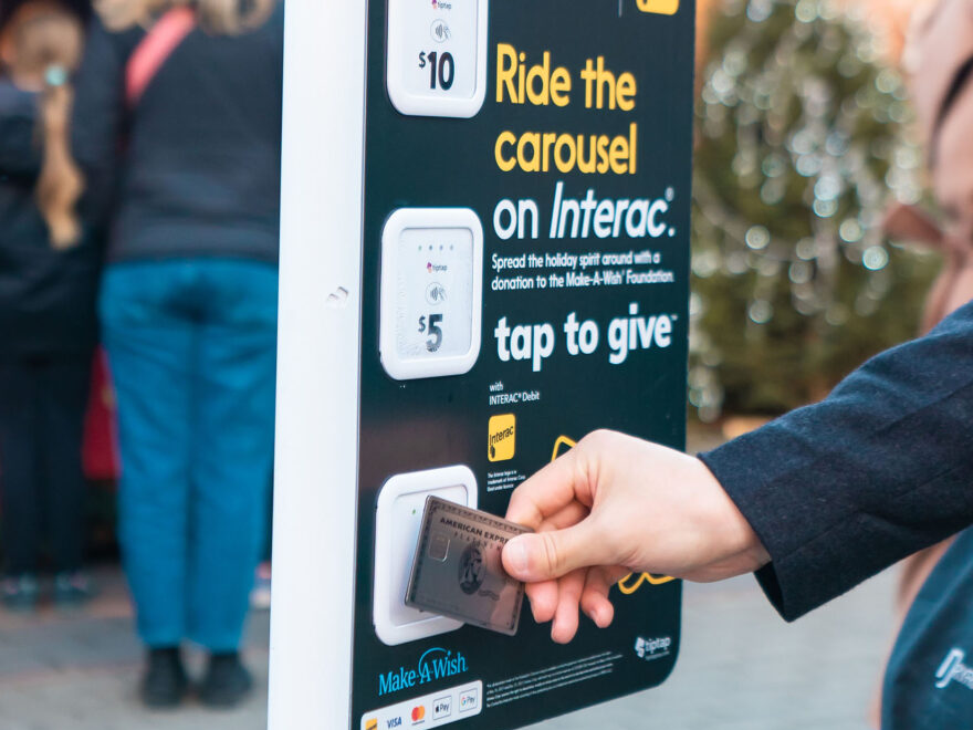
> What's the distance to the black jacket at pixel <185, 145> from the camera position in m?
About 4.85 m
> Am I right that the black jacket at pixel <185, 145> is wider than 0.33 m? Answer yes or no.
Yes
